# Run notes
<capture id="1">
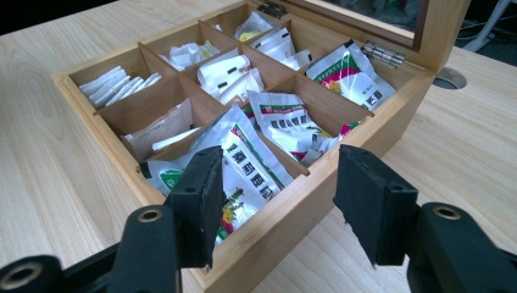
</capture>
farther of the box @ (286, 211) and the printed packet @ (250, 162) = The printed packet
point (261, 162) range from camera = 168 millimetres
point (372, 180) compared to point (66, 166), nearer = Point (372, 180)
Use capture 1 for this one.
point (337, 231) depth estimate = 207 millimetres
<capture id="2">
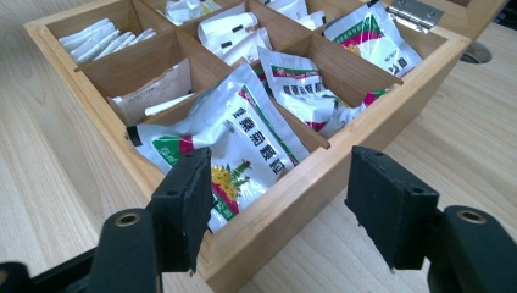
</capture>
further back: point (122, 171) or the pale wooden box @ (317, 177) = Point (122, 171)
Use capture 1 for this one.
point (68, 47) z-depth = 405 millimetres
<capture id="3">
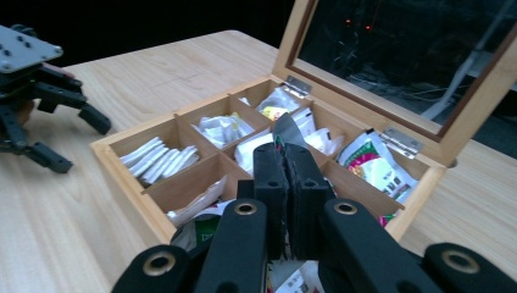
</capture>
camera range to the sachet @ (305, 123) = 299 millimetres
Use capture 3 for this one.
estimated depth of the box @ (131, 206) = 203 millimetres
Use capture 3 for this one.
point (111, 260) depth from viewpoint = 230 millimetres
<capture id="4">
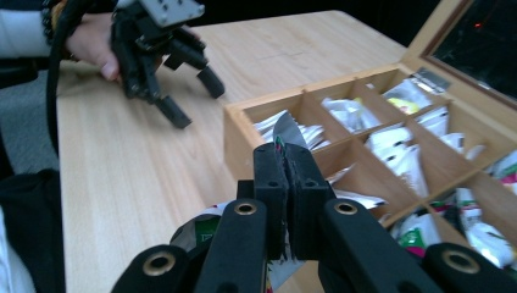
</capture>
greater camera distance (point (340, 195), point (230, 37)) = Point (230, 37)
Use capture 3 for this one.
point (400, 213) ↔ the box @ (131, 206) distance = 206 millimetres
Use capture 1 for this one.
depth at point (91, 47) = 402 millimetres
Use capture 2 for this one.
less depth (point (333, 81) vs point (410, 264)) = Point (410, 264)
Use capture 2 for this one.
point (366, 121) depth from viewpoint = 140 millimetres
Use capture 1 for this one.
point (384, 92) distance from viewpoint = 226 millimetres
